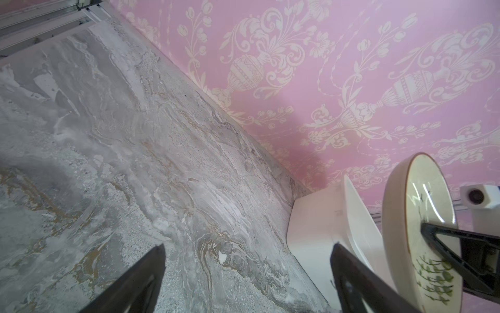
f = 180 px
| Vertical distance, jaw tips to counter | 21.8 cm |
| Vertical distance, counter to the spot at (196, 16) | 10.7 cm |
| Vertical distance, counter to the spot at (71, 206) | 0.0 cm |
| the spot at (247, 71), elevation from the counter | 11.5 cm |
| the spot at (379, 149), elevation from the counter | 28.0 cm |
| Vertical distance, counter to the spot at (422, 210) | 29.9 cm |
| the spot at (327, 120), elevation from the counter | 20.2 cm |
